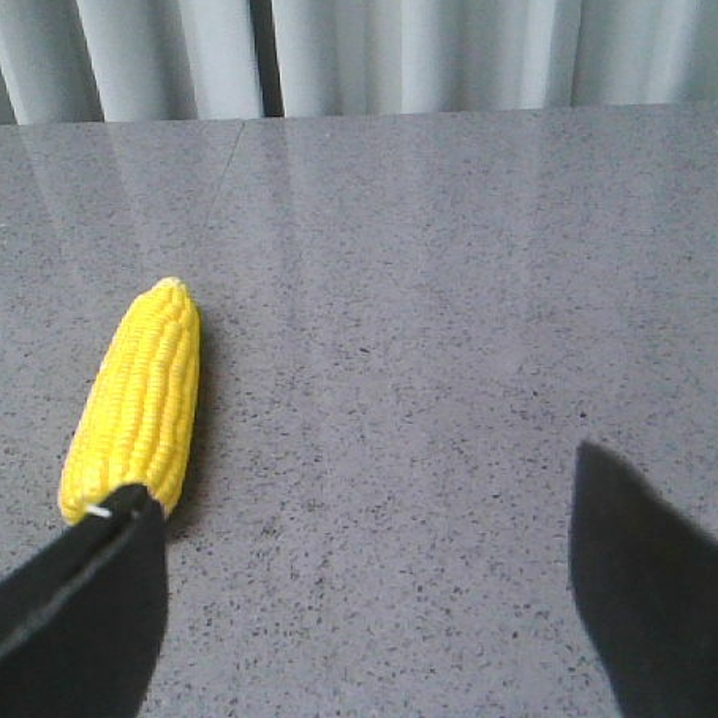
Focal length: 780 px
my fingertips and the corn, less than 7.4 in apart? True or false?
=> false
